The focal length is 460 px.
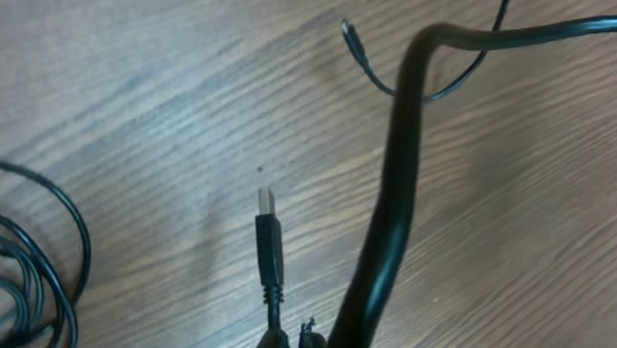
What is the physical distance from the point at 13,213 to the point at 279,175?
0.184 m

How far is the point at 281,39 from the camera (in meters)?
0.357

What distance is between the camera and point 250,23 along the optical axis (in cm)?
35.0

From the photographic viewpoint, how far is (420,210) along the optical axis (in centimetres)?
39.2

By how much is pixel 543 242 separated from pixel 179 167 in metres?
0.344

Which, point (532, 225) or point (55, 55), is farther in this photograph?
point (532, 225)

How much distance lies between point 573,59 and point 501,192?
15.8cm

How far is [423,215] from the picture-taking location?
15.49 inches

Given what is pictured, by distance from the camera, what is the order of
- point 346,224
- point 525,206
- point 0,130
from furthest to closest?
1. point 525,206
2. point 346,224
3. point 0,130

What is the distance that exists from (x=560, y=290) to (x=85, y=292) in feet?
1.385

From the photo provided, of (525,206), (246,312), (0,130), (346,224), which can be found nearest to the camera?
(0,130)

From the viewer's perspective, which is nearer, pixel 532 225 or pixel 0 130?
pixel 0 130

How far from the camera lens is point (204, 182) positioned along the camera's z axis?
333 mm

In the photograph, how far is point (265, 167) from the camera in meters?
0.349

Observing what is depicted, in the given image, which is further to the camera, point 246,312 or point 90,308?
point 246,312

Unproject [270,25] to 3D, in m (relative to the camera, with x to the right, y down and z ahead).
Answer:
(-0.030, -0.114, 0.355)

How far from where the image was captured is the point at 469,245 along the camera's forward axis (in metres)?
0.407

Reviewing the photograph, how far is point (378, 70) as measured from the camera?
1.261ft

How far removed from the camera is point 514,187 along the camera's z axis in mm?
426

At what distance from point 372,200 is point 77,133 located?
0.747 ft

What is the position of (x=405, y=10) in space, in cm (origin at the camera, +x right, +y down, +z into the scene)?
(8.3, -14.0, 39.5)

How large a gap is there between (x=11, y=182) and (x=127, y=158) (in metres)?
0.074

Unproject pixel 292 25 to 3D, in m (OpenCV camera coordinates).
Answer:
(-0.013, -0.116, 0.361)
